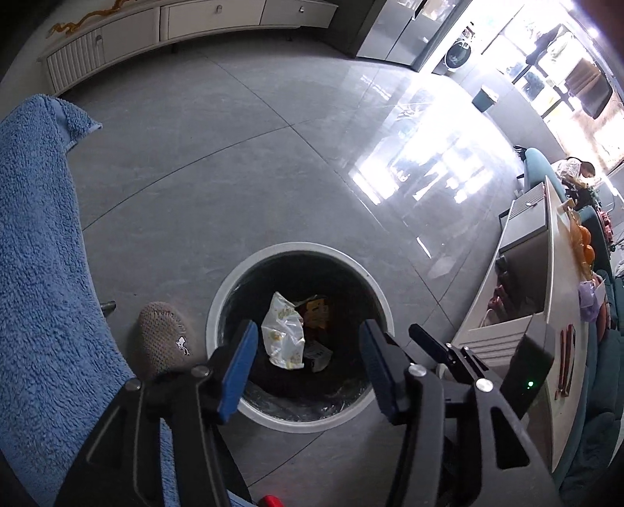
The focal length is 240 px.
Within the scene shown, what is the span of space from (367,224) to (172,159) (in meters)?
0.625

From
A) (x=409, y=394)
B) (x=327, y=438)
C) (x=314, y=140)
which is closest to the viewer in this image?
(x=409, y=394)

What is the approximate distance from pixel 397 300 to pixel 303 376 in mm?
380

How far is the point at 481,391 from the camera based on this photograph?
65mm

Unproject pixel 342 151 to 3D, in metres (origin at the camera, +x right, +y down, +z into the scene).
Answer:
(0.122, -0.397, 0.787)

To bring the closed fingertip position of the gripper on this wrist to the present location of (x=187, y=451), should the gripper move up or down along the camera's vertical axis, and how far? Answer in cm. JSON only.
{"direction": "down", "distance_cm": 1.9}

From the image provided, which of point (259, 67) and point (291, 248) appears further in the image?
point (259, 67)

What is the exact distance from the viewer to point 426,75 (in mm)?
1717

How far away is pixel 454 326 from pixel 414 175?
61.2 cm

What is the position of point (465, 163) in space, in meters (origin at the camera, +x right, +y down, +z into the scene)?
(0.947, -0.594, 1.126)

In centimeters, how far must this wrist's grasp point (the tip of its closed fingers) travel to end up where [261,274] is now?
18.9

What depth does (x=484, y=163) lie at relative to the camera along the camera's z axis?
1.280 meters

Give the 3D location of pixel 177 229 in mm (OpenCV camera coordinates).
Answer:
(-323, -81, 526)

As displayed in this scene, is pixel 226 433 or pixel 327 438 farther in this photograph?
pixel 327 438

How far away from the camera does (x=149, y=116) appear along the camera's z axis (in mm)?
611

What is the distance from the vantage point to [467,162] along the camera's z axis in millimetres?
1144

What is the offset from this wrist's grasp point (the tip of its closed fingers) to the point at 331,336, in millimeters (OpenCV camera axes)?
(40, 93, 270)

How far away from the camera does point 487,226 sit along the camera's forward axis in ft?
3.184

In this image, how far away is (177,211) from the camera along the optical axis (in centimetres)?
54.0

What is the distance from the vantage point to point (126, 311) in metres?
0.425

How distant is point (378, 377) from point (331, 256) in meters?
0.243

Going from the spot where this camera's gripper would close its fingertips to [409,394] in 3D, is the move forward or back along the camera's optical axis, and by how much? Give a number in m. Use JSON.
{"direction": "back", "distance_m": 0.057}

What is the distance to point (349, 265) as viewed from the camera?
0.322 meters

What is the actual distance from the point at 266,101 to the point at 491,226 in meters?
1.246

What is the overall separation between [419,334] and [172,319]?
439 millimetres

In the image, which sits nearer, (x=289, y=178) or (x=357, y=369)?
(x=357, y=369)

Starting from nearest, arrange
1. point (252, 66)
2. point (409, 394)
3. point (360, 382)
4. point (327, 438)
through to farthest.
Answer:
point (409, 394) → point (360, 382) → point (327, 438) → point (252, 66)
